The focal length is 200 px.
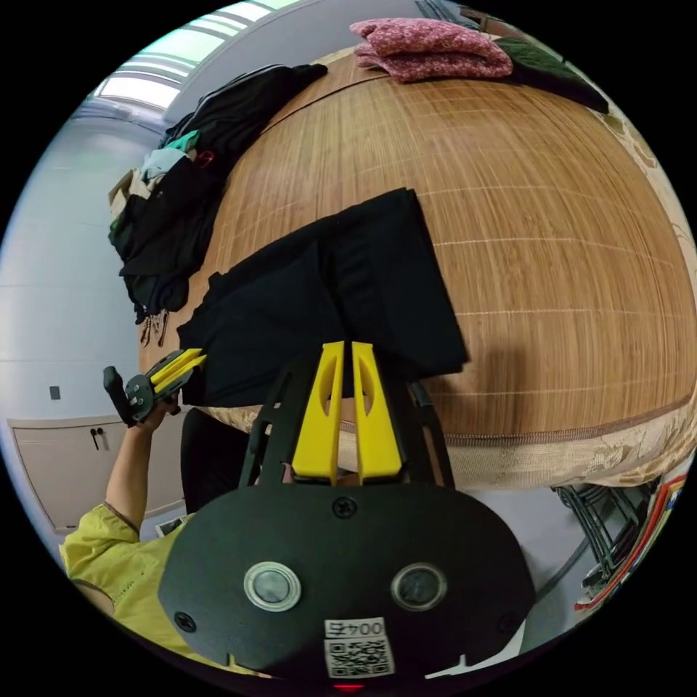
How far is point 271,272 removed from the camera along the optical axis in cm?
32.5

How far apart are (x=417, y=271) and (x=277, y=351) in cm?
23.7

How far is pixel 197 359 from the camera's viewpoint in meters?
0.431

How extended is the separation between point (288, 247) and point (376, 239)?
0.156 meters

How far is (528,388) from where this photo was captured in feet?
0.563

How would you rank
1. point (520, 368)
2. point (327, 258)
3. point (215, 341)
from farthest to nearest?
point (215, 341) → point (327, 258) → point (520, 368)

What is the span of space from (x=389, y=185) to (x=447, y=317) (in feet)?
0.774

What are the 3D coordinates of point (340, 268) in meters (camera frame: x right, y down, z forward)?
(-0.013, -0.117, 0.261)

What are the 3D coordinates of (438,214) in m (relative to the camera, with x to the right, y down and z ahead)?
(0.119, -0.188, 0.219)

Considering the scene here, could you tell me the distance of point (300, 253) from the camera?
11.45 inches

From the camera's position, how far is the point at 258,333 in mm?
332

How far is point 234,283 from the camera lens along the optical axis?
0.372 metres

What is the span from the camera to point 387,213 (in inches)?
8.62

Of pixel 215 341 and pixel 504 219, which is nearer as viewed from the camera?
pixel 504 219

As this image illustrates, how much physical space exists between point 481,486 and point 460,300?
0.759ft

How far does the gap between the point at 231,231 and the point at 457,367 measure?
63.0 cm

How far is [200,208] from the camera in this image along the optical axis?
0.499 metres

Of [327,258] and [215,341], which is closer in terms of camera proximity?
[327,258]

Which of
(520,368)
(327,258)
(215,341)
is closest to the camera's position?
(520,368)

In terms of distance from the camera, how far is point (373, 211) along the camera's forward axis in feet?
0.750

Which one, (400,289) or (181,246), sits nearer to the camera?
(400,289)

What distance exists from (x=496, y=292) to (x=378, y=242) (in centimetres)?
15.5

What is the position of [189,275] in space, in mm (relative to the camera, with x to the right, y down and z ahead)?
(-591, -286, 565)
